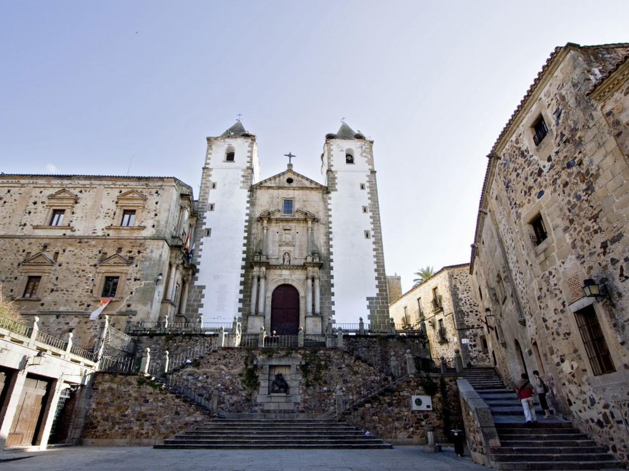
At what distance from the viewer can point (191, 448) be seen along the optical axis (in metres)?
12.0

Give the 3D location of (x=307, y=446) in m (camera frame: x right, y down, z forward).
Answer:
(-0.26, 6.86, 12.02)

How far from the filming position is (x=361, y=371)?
1648 centimetres

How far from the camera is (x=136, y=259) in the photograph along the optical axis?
21653mm

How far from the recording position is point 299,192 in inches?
1088

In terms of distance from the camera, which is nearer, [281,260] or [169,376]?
[169,376]

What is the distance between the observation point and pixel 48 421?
495 inches

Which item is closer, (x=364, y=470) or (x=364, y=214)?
(x=364, y=470)

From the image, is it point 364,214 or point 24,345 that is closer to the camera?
point 24,345

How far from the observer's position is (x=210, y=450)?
11.4 metres

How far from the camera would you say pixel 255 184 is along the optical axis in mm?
27790

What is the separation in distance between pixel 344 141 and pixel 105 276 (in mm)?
20220

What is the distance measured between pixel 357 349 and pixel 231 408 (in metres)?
7.65

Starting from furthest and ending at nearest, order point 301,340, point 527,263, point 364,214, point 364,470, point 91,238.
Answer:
point 364,214 → point 91,238 → point 301,340 → point 527,263 → point 364,470

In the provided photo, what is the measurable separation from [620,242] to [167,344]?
60.9 feet

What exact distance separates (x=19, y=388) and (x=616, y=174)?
17.3 meters

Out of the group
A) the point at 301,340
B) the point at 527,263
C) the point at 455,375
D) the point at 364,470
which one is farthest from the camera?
the point at 301,340

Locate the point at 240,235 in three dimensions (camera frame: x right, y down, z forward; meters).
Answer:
(-5.26, -0.04, 25.64)

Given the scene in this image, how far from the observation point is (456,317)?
91.9ft

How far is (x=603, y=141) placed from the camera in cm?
845

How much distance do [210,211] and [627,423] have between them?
24.1 metres

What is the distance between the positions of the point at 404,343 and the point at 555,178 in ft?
43.2

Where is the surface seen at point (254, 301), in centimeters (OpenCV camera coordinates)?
(-384, 416, 2305)
